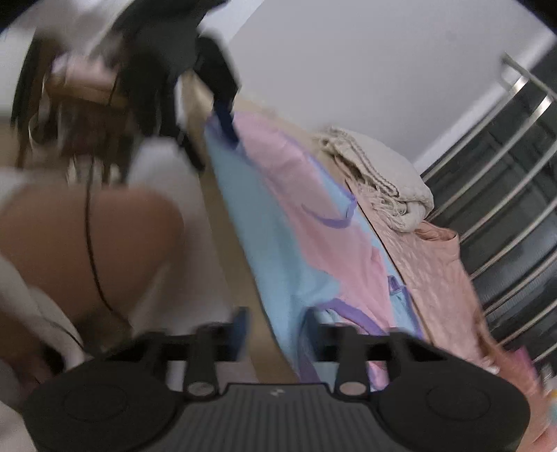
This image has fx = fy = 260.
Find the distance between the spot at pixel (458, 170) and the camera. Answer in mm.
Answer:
about 798mm
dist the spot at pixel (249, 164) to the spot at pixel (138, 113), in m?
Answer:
about 0.134m
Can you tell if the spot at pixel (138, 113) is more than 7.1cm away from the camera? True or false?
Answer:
true
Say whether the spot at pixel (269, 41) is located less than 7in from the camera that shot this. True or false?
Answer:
false
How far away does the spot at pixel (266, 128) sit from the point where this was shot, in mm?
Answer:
about 400mm
